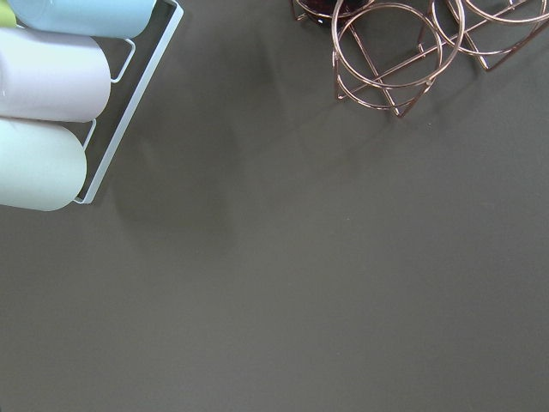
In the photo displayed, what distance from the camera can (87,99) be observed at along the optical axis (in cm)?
31.5

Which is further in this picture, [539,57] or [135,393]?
[135,393]

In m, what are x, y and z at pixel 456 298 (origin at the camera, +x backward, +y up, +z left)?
(-0.377, -0.085, -0.172)

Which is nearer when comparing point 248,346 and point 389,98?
point 389,98

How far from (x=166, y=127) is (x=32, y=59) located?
0.152 m

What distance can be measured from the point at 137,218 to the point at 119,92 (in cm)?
13.3

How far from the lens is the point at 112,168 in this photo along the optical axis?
42.3 cm

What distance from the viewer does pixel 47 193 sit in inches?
12.18

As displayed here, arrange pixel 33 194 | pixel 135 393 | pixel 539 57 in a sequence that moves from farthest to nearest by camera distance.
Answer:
pixel 135 393 > pixel 539 57 > pixel 33 194

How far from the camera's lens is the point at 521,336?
0.369m

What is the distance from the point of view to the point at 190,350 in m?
0.413

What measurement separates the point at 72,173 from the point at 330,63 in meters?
0.255

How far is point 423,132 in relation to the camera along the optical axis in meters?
0.380

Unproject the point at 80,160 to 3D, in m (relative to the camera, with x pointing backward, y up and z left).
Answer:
(-0.331, 0.039, 0.161)

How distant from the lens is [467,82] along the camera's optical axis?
0.375m

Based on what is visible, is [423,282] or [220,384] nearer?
[423,282]

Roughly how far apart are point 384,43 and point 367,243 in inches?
7.61

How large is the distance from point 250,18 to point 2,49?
0.742 feet

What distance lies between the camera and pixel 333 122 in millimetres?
391

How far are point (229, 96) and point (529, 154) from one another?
0.953ft

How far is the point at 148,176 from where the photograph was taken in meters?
0.417

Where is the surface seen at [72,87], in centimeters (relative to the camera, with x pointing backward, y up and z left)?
(-30.0, 9.1, 15.2)

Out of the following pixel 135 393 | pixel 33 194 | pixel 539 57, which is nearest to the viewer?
pixel 33 194
